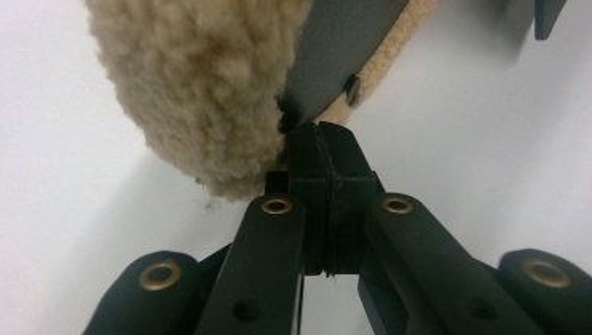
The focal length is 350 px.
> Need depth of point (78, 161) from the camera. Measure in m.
0.154 meters.
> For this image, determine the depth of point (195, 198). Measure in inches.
5.7 inches.
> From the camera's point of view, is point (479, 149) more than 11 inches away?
No.
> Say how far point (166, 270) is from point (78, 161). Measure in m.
0.120 meters.
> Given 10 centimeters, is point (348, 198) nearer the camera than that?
Yes.
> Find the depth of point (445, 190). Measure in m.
0.138 meters.
